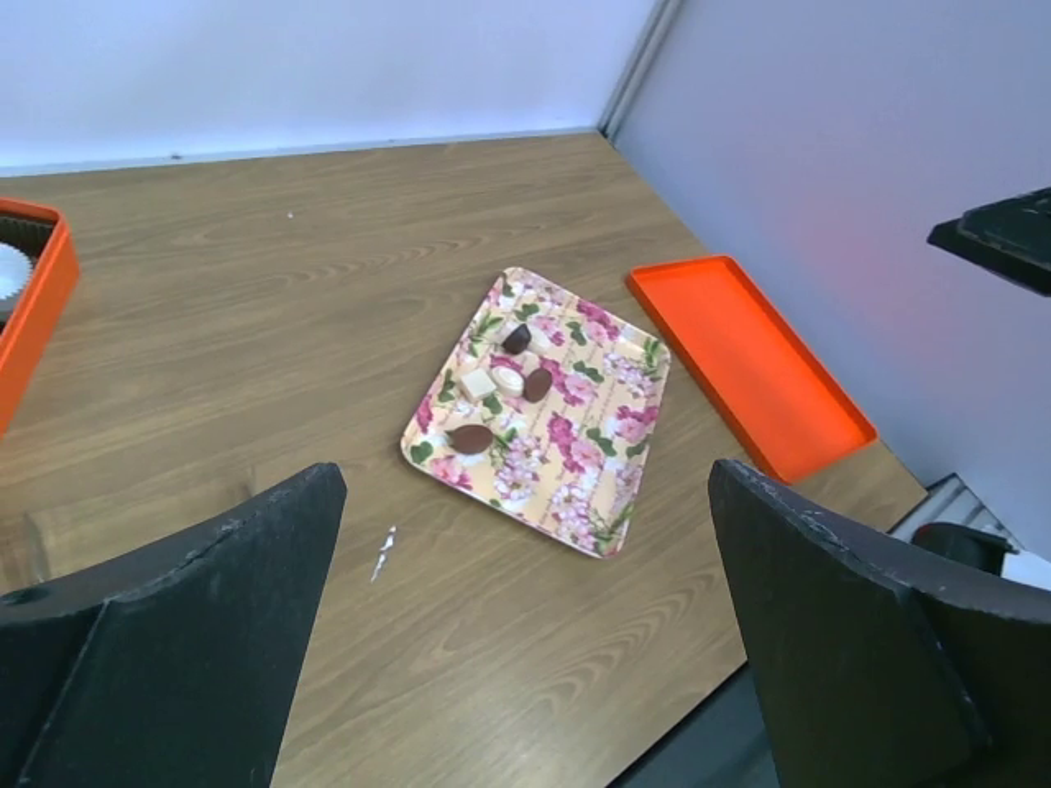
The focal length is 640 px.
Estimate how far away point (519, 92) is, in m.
0.90
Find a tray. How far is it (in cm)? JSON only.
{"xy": [560, 468], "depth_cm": 60.1}
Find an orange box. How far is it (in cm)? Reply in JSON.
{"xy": [27, 332], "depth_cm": 46.1}
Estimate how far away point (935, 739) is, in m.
0.07
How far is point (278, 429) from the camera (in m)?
0.53
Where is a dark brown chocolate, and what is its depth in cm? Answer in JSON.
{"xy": [516, 343], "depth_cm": 66.0}
